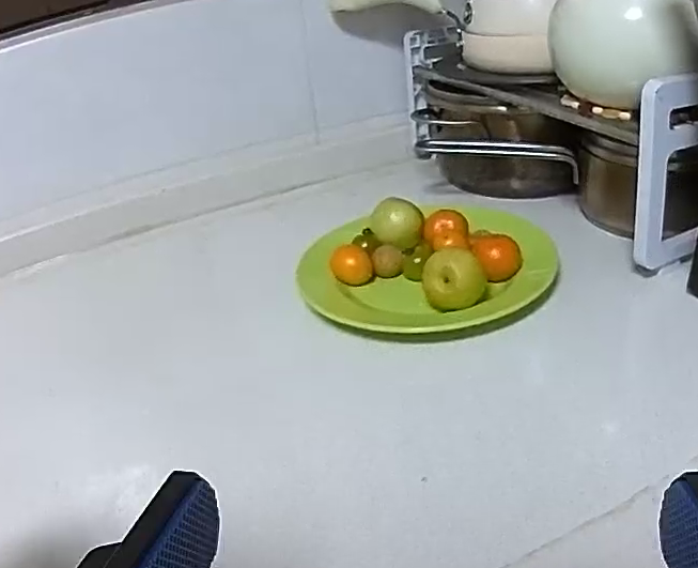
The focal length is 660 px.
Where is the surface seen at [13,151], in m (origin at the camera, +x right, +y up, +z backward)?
(-0.384, 0.148, -0.671)

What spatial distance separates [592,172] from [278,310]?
321 mm

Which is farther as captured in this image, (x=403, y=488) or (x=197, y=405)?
(x=197, y=405)

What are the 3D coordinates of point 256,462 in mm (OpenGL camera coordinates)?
(-59, -109, -396)

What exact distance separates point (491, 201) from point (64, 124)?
1.597ft

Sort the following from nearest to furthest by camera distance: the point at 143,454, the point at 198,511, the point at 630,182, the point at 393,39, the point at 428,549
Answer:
1. the point at 198,511
2. the point at 428,549
3. the point at 143,454
4. the point at 630,182
5. the point at 393,39

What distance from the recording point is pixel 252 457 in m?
0.401

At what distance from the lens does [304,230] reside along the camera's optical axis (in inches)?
27.29

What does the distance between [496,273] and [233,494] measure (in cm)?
27.6

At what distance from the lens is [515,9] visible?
619 millimetres

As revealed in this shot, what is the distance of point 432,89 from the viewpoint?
70.8 centimetres

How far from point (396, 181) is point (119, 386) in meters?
0.428

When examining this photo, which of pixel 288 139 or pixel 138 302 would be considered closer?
pixel 138 302

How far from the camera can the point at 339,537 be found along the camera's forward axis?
1.102 feet

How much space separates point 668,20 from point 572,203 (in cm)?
26.0

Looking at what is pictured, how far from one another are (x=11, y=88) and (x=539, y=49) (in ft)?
1.862

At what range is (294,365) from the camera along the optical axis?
1.580 ft

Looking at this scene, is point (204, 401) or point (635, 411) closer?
point (635, 411)

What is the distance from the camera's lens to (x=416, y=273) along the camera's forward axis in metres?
0.552

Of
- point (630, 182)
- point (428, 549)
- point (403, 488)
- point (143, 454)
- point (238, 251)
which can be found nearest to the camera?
point (428, 549)

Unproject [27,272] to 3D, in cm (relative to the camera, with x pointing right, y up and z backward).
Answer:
(-37.5, 1.4, -70.2)

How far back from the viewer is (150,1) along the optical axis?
713mm

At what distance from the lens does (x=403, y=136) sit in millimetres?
834
